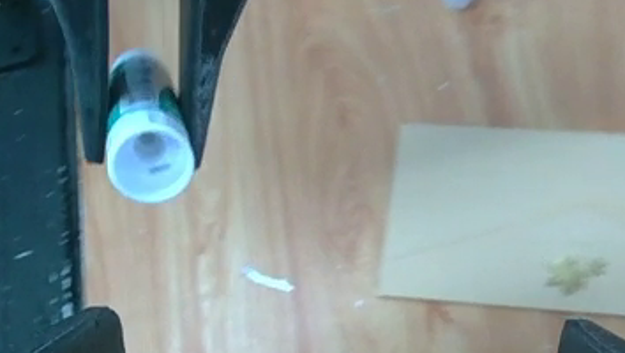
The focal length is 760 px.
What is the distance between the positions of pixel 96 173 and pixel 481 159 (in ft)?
0.792

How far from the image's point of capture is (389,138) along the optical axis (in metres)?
0.464

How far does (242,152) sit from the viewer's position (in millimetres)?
480

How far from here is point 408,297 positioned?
0.417 meters

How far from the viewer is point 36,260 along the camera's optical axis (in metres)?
0.474

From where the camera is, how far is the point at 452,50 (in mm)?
483

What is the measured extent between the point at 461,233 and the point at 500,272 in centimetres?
3.2

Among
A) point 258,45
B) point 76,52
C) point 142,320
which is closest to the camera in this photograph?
point 76,52

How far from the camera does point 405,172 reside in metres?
0.452

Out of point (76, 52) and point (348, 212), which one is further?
point (348, 212)

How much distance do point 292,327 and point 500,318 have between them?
0.116m

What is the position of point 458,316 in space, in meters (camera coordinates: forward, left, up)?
(0.409, -0.081, -0.077)

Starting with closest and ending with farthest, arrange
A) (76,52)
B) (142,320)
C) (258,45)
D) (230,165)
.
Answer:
(76,52), (142,320), (230,165), (258,45)

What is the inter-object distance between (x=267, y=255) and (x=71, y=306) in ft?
0.399

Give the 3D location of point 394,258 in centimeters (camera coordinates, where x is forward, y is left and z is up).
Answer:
(42.8, -4.7, -4.7)

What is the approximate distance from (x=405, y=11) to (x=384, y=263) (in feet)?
0.574

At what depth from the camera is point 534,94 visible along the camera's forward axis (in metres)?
0.458

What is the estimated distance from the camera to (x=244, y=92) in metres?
0.499

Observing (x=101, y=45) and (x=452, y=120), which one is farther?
(x=452, y=120)

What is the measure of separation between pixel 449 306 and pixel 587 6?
8.47 inches

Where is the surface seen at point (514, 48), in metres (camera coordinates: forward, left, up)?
(0.475, -0.127, 0.080)

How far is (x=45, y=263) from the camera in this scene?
47.2 centimetres
